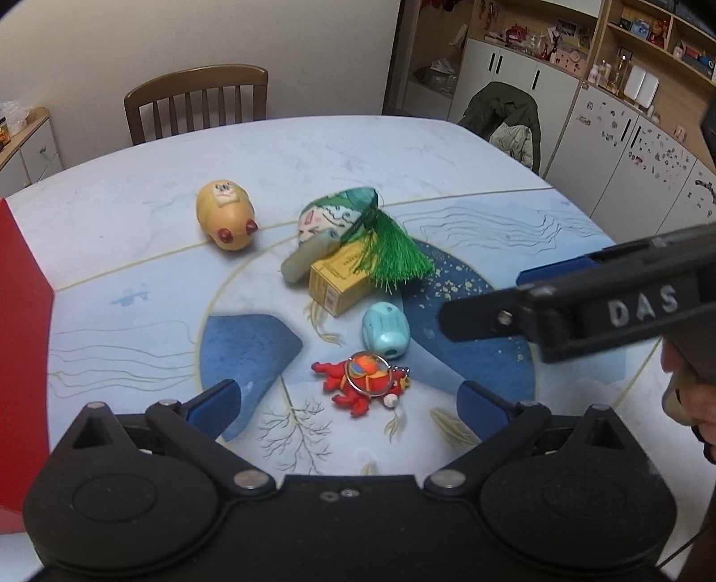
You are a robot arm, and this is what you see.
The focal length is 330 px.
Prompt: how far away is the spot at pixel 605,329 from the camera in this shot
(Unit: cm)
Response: 7.1

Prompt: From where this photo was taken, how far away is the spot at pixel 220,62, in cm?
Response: 81.0

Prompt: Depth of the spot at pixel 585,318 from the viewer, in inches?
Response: 3.0

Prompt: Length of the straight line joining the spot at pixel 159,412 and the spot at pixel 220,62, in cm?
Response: 115.8

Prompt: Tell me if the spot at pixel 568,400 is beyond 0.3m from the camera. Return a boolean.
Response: false

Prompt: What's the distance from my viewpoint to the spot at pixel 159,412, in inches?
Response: 3.1

